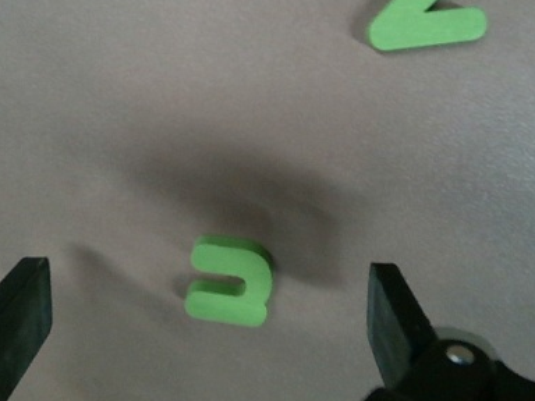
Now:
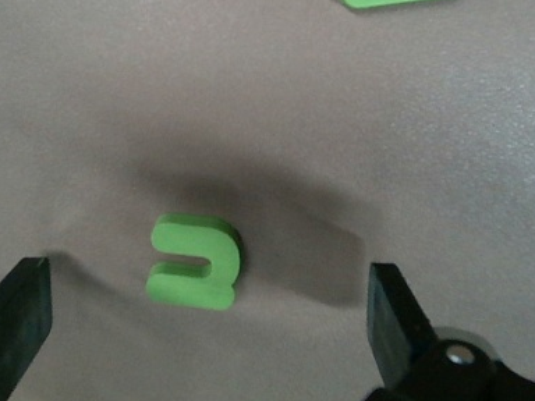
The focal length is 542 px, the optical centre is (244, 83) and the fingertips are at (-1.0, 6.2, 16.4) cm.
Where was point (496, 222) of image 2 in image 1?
[514, 250]
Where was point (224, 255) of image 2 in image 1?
[258, 275]
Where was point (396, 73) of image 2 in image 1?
[419, 109]
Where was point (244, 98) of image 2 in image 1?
[278, 130]
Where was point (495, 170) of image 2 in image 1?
[512, 201]
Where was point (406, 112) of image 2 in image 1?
[428, 145]
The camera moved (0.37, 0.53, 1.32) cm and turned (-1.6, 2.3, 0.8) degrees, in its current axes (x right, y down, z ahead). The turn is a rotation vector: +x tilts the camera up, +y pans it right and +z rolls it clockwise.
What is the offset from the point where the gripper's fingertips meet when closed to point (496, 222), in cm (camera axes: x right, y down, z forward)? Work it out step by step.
Same point in image 1: (514, 250)
Lens distortion: small
Without the rotation = (514, 250) rotated by (1.6, -2.3, -0.8) degrees = (487, 227)
Shift in x = 487 − 496 = -9 px, too small to triangulate
Depth by eye ≈ 15.0 cm
Right of the camera = (x − centre x) × depth / focal length = (496 − 244) × 15.0 / 542 = 7.0 cm
Down from the camera = (y − centre y) × depth / focal length = (222 − 83) × 15.0 / 542 = 3.8 cm
From the fingertips = (right, down, depth) − fingertips = (7.0, 3.8, 15.0) − (-1.0, 6.2, 16.4) = (8.0, -2.4, -1.4) cm
Between the fingers? no
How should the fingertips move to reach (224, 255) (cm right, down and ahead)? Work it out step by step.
Same point in image 1: (258, 275)
Lens distortion: small
Without the rotation = (258, 275) rotated by (1.6, -2.3, -0.8) degrees = (239, 258)
Shift in x = 239 − 224 = 15 px
Pixels from centre = 239 − 244 = -5 px
Depth = (focal length × move right − pixels from centre × move ahead) / shift = (542 × 0.37 − (-5) × 1.32) / 15 = (200.54 − (-6.6)) / 15 = 207.14 / 15 = 13.8 cm
Right of the camera = (x − centre x) × depth / focal length = (224 − 244) × 13.8 / 542 = -0.5 cm
Down from the camera = (y − centre y) × depth / focal length = (255 − 83) × 13.8 / 542 = 4.4 cm
From the fingertips = (right, down, depth) − fingertips = (-0.5, 4.4, 13.8) − (-1.0, 6.2, 16.4) = (0.5, -1.8, -2.6) cm
Between the fingers? no
